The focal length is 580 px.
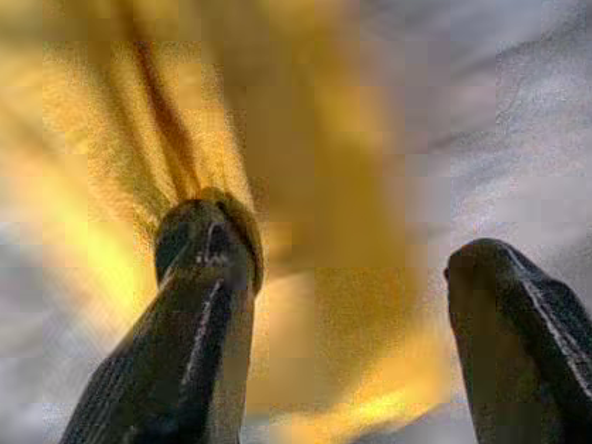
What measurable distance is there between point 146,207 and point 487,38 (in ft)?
3.507

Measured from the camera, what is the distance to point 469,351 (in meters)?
0.091

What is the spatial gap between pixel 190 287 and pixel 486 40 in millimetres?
1094

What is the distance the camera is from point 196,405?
0.061 meters

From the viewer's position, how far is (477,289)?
0.287 feet

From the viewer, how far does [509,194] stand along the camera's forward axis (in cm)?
88.4

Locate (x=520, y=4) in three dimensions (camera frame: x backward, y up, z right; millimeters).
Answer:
(-1069, 409, 423)

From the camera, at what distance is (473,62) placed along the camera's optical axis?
1029 millimetres

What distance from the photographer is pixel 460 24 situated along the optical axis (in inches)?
42.76

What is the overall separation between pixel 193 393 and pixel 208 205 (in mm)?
35

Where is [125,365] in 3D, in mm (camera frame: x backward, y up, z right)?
(-66, -17, -20)

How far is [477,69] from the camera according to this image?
1.019m

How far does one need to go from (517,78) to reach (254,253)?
1002mm

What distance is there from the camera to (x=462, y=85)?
3.314ft

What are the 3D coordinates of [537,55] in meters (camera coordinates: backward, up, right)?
(-0.997, 0.293, 0.426)

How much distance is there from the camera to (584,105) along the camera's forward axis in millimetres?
925
